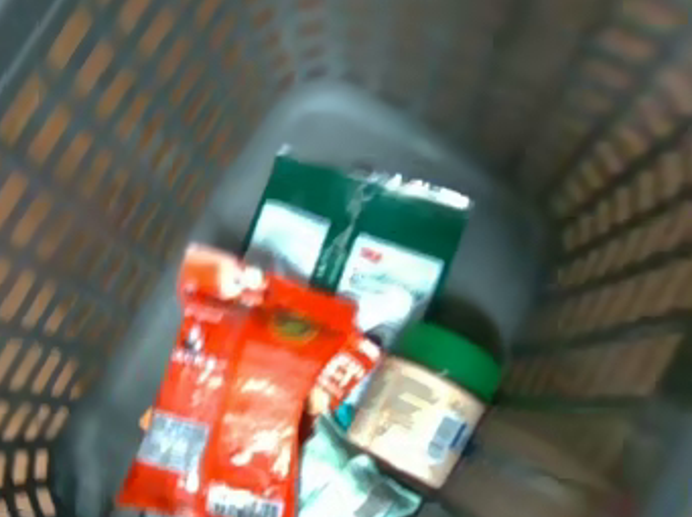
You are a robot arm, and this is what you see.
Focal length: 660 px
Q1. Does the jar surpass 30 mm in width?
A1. Yes.

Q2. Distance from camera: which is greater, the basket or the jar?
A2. The jar.

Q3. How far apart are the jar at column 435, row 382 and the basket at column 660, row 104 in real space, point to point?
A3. 179 mm.

